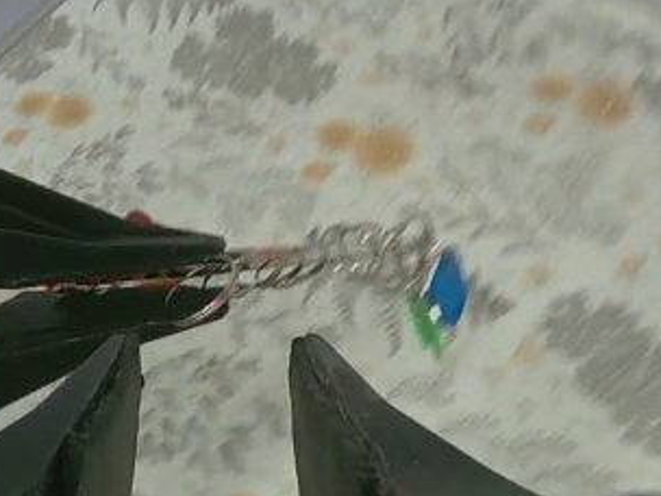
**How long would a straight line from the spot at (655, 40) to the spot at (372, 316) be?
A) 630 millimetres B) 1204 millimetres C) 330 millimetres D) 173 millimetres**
C) 330 millimetres

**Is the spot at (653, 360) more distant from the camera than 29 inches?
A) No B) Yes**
A) No

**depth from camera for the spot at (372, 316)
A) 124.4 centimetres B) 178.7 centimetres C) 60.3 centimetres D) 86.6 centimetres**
C) 60.3 centimetres

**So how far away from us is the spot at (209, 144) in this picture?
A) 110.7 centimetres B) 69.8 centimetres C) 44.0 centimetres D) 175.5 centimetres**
B) 69.8 centimetres

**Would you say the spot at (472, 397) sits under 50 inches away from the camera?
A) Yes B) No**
A) Yes

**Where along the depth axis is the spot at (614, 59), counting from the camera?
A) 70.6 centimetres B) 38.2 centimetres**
A) 70.6 centimetres

